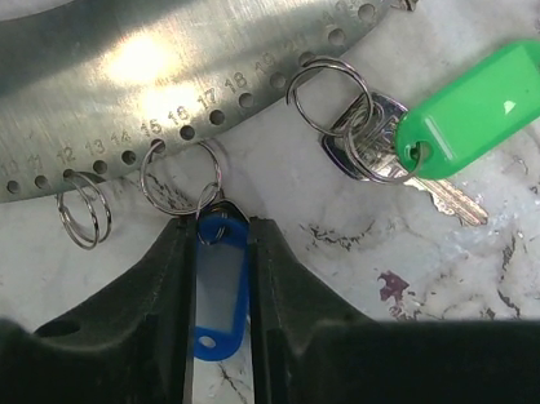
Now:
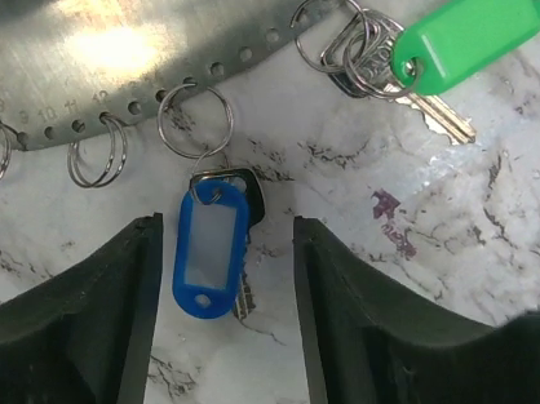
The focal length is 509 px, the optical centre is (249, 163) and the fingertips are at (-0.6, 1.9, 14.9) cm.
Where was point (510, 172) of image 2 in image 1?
[526, 253]
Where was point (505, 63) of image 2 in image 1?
[518, 142]
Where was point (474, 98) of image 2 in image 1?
[486, 178]
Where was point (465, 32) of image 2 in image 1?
[472, 112]
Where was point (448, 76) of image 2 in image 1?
[456, 158]
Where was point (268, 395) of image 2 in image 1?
out of view
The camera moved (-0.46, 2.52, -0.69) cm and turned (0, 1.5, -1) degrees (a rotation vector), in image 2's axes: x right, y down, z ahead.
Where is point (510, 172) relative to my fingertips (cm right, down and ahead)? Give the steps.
In image 1: (526, 253)
Lens distortion: small
Without the rotation = (526, 253) rotated by (0, -1.5, 1) degrees = (507, 256)
Shift in y = 256 - 172 = 84 px
Pixels from centre = 256 - 163 = 93 px
Depth = (focal length * move down - pixels from centre * move ahead) / shift = (509 * 2.52 - 93 * (-0.69)) / 84 = (1282.68 - (-64.17)) / 84 = 1346.85 / 84 = 16.0 cm
Right of the camera = (x - centre x) * depth / focal length = (510 - 249) * 16.0 / 509 = 8.2 cm
Down from the camera = (y - centre y) * depth / focal length = (172 - 163) * 16.0 / 509 = 0.3 cm
Offset = (right, down, depth) - fingertips = (8.2, 0.3, 16.0) - (-0.6, 1.9, 14.9) = (8.8, -1.6, 1.1) cm
Is that point where the fingertips would close? no
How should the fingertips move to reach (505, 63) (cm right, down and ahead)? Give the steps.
In image 1: (518, 142)
Lens distortion: small
Without the rotation = (518, 142) rotated by (0, -1.5, 1) degrees = (502, 147)
Shift in y = 147 - 63 = 84 px
Pixels from centre = 147 - 163 = -16 px
Depth = (focal length * move down - pixels from centre * move ahead) / shift = (509 * 2.52 - (-16) * (-0.69)) / 84 = (1282.68 - 11.04) / 84 = 1271.64 / 84 = 15.1 cm
Right of the camera = (x - centre x) * depth / focal length = (505 - 249) * 15.1 / 509 = 7.6 cm
Down from the camera = (y - centre y) * depth / focal length = (63 - 163) * 15.1 / 509 = -3.0 cm
Offset = (right, down, depth) - fingertips = (7.6, -3.0, 15.1) - (-0.6, 1.9, 14.9) = (8.2, -4.9, 0.2) cm
Is that point where the fingertips would close? no
